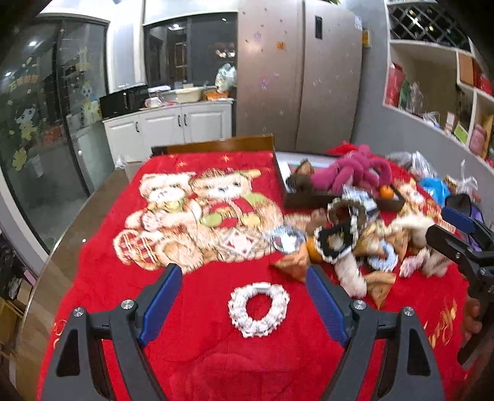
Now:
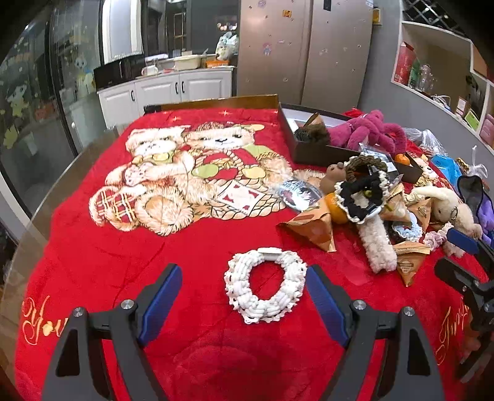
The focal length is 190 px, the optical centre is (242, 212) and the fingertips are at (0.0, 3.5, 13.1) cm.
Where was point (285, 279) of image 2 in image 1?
[272, 305]
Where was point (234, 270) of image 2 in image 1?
[235, 300]
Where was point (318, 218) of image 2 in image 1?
[296, 263]
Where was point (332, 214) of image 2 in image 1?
[310, 256]
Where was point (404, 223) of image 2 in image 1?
[378, 255]
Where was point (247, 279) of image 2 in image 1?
[244, 307]
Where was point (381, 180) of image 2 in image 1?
[351, 226]
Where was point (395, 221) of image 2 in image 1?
[369, 255]
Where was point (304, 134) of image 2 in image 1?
[294, 183]
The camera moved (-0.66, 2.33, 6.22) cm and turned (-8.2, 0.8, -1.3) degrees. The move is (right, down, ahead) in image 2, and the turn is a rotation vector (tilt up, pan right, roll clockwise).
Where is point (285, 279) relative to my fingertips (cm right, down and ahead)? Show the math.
Match in image 1: (272, 305)
Lens distortion: small
With the camera's turn undone = (272, 305) rotated by (8.2, -0.8, 1.3) degrees = (266, 274)
Parallax in x = 266 − 285 = -19 px
Pixels from centre = 266 − 242 = 24 px
Depth = (focal length × move right − pixels from centre × move ahead) ÷ parallax = (190 × (-0.66) − 24 × 6.22) ÷ (-19) = (-125.4 − 149.28) ÷ (-19) = -274.68 ÷ (-19) = 14.5 cm
Right of the camera ≈ 3.5 cm
Down from the camera ≈ 5.4 cm
Offset = (right, down, depth) − fingertips = (3.5, 5.4, 14.5) − (0.0, 3.5, 13.1) = (3.5, 1.9, 1.4) cm
Between the fingers? no
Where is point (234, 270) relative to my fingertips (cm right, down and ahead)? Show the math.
Match in image 1: (235, 300)
Lens distortion: small
With the camera's turn undone = (235, 300) rotated by (8.2, -0.8, 1.3) degrees = (231, 269)
Parallax in x = 231 − 234 = -3 px, too small to triangulate
Depth ≈ 14.4 cm
Right of the camera ≈ -0.6 cm
Down from the camera ≈ 4.6 cm
Offset = (right, down, depth) − fingertips = (-0.6, 4.6, 14.4) − (0.0, 3.5, 13.1) = (-0.6, 1.1, 1.3) cm
Between the fingers? maybe
